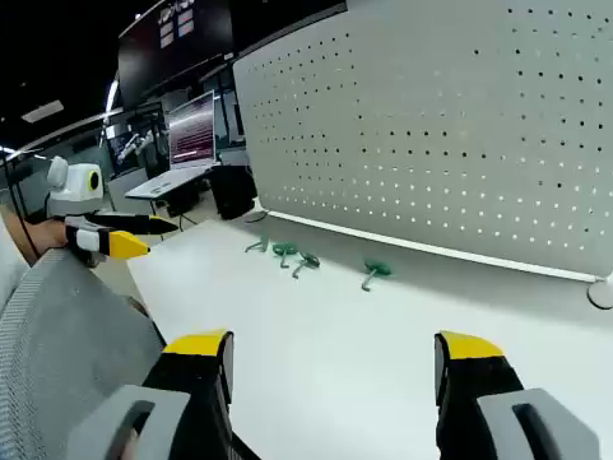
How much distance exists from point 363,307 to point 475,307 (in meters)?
0.135

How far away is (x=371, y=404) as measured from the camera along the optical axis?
19.4 cm

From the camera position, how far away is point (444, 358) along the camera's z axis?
0.076 meters

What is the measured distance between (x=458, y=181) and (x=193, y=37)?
0.812 metres

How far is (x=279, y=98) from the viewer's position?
18.22 inches

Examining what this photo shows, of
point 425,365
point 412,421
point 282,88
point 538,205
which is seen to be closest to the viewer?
point 412,421

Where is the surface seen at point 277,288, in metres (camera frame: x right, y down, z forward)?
(-0.042, 0.084, 0.378)

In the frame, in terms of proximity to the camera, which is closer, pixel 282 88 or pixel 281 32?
pixel 282 88

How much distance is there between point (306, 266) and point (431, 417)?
0.939 feet

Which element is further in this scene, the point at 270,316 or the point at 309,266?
the point at 309,266

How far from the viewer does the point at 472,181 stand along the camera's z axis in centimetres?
29.2

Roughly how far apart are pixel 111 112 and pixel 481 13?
6292mm

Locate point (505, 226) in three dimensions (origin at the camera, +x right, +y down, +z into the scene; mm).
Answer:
(256, 0, 281)

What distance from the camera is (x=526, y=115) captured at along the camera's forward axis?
0.205 m

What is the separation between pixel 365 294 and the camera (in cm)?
33.1

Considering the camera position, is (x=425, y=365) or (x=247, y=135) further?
(x=247, y=135)

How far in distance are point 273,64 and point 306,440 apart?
1.806ft

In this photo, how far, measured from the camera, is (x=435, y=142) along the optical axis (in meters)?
0.305

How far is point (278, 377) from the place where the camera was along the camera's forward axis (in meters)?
0.240

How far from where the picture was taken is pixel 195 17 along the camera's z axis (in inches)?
22.63

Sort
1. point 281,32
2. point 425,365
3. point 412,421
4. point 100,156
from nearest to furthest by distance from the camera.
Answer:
1. point 412,421
2. point 425,365
3. point 281,32
4. point 100,156

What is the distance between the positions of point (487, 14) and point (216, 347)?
0.377 metres

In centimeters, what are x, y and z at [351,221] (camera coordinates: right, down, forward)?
(7.9, -1.5, 47.2)
